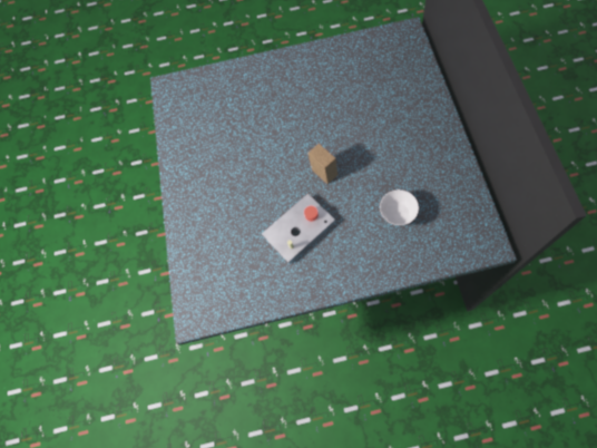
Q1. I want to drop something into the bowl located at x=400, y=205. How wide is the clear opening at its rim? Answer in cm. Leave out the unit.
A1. 9.0

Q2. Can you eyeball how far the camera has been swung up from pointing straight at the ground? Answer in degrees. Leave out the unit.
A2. 23

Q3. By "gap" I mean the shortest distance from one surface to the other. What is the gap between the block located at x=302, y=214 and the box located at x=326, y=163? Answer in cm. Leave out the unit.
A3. 6.0

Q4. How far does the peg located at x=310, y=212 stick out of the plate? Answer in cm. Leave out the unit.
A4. 2.1

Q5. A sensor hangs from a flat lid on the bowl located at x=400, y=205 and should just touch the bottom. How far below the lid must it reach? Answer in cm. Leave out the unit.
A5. 4.0

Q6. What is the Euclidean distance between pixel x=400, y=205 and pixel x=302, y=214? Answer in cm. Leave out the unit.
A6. 24.8

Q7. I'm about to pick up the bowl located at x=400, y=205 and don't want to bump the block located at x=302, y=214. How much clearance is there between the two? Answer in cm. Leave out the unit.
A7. 11.5

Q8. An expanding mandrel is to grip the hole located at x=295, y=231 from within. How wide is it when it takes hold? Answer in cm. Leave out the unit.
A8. 2.6

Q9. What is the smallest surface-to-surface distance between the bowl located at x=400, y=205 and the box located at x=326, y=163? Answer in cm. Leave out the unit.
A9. 14.5

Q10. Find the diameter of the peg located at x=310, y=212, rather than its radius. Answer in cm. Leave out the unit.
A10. 3.4

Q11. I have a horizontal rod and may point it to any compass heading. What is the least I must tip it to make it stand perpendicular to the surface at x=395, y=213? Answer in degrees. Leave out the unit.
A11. 90

